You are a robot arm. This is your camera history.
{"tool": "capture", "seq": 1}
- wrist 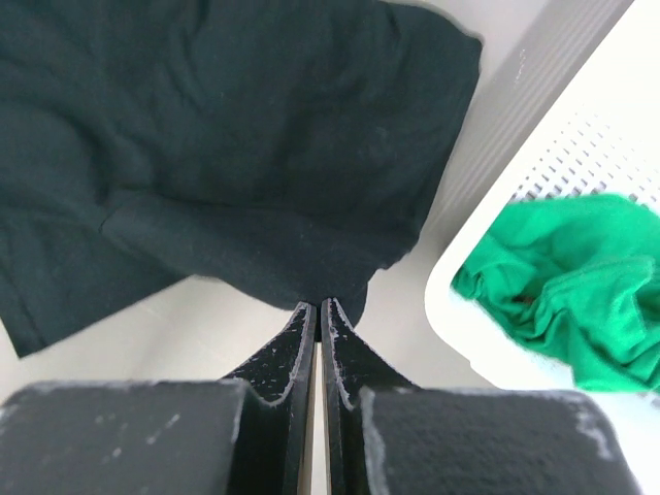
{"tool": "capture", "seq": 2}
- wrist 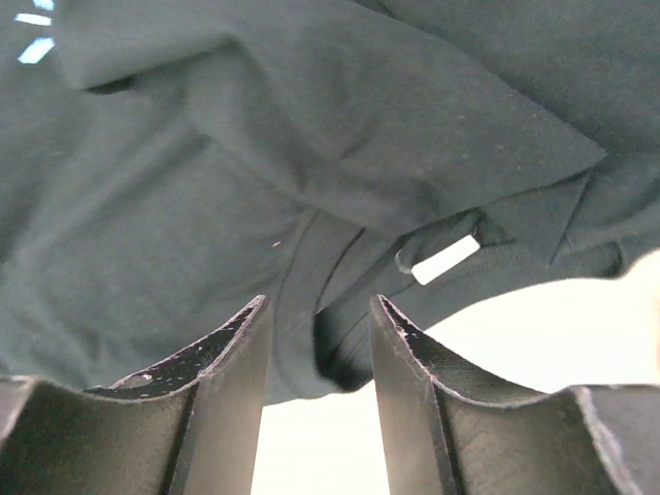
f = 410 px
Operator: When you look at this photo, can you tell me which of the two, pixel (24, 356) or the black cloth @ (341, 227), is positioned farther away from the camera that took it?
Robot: Of pixel (24, 356) and the black cloth @ (341, 227), the one farther from the camera is pixel (24, 356).
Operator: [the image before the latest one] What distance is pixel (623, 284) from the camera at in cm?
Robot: The camera sees pixel (623, 284) at a depth of 26.0 cm.
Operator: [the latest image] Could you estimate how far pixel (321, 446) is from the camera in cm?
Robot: Relative to the camera, pixel (321, 446) sits at a depth of 25.8 cm.
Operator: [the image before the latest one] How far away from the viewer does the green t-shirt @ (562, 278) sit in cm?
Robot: The green t-shirt @ (562, 278) lies at roughly 28.7 cm from the camera.
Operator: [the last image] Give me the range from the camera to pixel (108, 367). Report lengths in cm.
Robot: The z-distance from the camera to pixel (108, 367) is 26.9 cm.
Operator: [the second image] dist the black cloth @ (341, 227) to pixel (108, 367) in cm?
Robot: Pixel (108, 367) lies at a distance from the black cloth @ (341, 227) of about 19.2 cm.
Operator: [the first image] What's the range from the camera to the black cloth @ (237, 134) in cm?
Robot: From the lens, the black cloth @ (237, 134) is about 32.4 cm away.
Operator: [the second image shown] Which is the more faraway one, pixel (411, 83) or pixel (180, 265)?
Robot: Between pixel (411, 83) and pixel (180, 265), the greater distance from the camera belongs to pixel (180, 265).
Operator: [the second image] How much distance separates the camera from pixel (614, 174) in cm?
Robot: The z-distance from the camera to pixel (614, 174) is 15.8 cm.
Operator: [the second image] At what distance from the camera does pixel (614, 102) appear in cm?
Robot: The camera's distance to pixel (614, 102) comes out to 15.3 cm.
